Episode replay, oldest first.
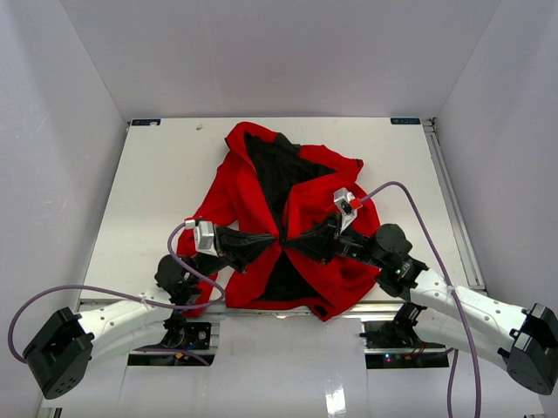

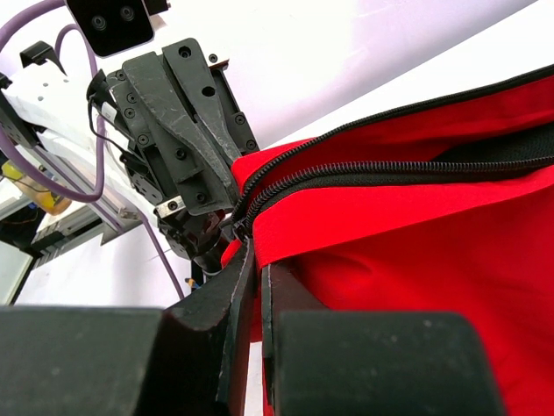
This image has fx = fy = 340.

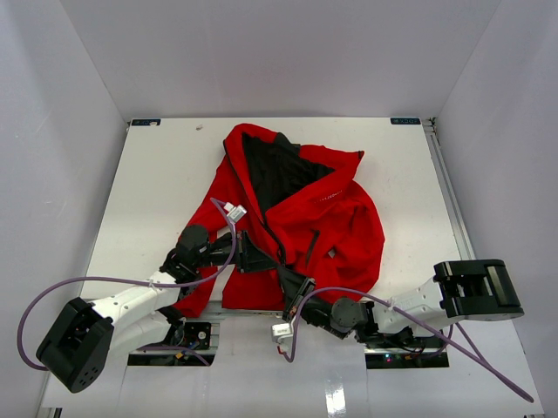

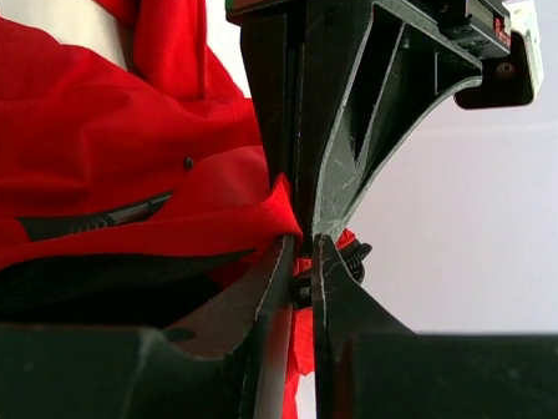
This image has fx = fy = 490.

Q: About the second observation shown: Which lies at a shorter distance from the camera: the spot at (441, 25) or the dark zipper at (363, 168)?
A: The dark zipper at (363, 168)
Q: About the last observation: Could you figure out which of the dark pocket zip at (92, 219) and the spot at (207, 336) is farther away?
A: The dark pocket zip at (92, 219)
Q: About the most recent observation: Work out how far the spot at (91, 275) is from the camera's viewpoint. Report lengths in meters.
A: 0.165 m
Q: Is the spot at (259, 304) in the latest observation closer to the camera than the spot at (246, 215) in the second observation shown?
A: Yes
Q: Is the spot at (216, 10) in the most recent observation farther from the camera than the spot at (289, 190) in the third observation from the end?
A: Yes
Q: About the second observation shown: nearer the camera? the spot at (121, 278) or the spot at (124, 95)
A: The spot at (124, 95)
